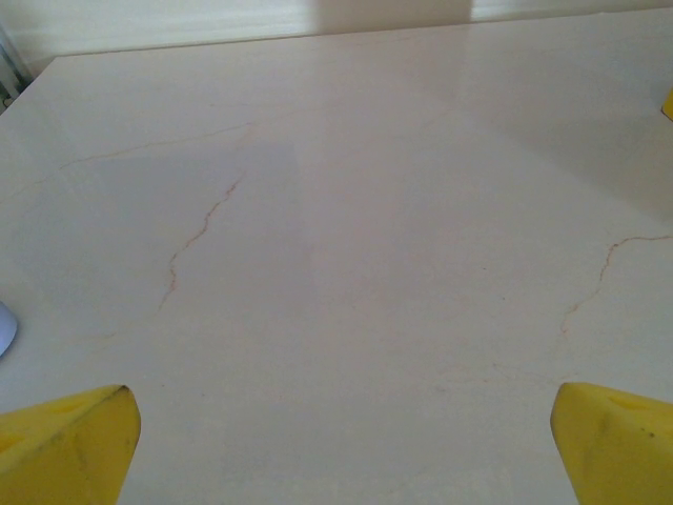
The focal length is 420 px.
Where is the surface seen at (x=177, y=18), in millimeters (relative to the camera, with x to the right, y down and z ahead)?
(-152, -222, 390)

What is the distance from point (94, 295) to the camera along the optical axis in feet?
0.663

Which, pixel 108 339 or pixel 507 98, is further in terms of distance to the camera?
pixel 507 98

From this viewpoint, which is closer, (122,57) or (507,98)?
(507,98)

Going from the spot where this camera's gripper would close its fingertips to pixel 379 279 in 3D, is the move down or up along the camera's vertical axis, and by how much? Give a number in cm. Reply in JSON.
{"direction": "up", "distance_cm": 2.2}

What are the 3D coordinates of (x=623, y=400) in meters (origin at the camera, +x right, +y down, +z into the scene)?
(0.056, 0.029, 0.080)

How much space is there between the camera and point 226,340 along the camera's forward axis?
0.594ft

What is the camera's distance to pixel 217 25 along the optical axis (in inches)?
15.60

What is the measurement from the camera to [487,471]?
0.460 ft

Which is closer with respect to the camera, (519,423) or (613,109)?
(519,423)

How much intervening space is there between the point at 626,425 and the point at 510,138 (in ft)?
0.759

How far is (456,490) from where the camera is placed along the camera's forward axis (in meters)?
0.137

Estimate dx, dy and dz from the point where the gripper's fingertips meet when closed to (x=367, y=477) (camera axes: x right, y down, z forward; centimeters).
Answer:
(0.9, 4.3, 4.8)

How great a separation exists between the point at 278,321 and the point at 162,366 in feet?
0.170

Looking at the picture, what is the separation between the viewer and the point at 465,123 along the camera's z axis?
282mm

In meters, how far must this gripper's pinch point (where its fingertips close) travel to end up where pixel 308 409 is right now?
0.071

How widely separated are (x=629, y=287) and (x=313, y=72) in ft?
0.913

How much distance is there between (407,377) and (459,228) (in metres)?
0.088

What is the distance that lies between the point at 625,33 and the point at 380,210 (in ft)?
1.032

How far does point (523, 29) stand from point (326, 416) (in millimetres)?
390

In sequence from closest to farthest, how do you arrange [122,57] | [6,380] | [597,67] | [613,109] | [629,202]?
[6,380]
[629,202]
[613,109]
[597,67]
[122,57]

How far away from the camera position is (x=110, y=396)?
0.280 ft

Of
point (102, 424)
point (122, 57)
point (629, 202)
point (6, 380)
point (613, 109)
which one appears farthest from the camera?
point (122, 57)

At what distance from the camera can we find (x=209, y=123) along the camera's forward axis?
0.302 m

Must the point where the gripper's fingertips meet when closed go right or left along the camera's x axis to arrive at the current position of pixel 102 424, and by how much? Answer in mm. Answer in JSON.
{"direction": "left", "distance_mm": 49}

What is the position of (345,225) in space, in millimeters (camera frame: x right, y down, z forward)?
(4, -14, 223)

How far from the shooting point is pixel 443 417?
153 mm
